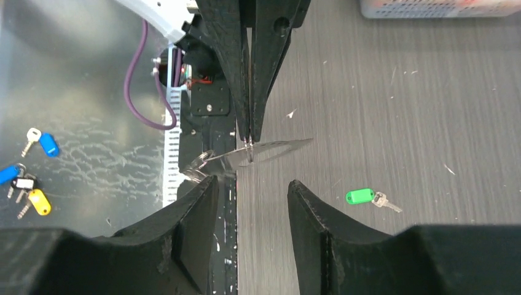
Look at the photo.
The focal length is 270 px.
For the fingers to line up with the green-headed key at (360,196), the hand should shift 18 cm to the right.
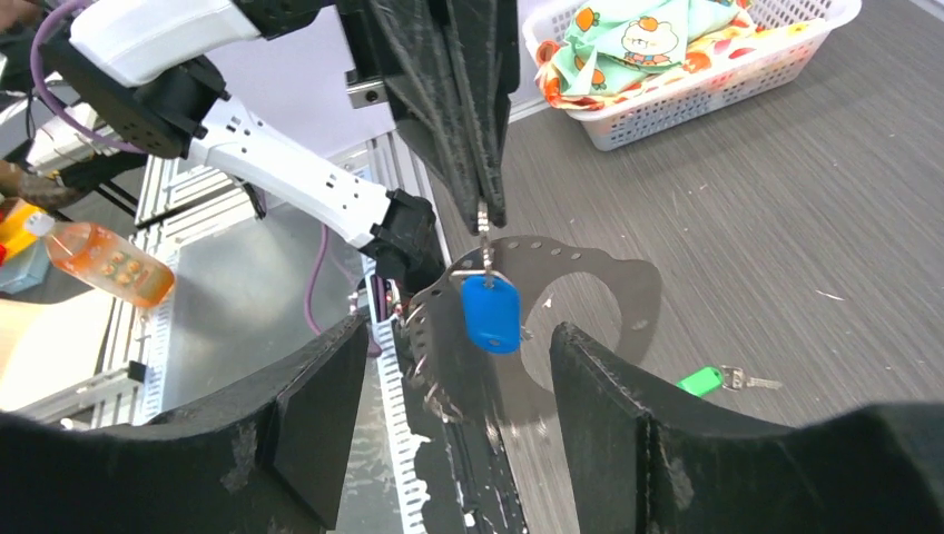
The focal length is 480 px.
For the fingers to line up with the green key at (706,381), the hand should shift 25 cm to the right.
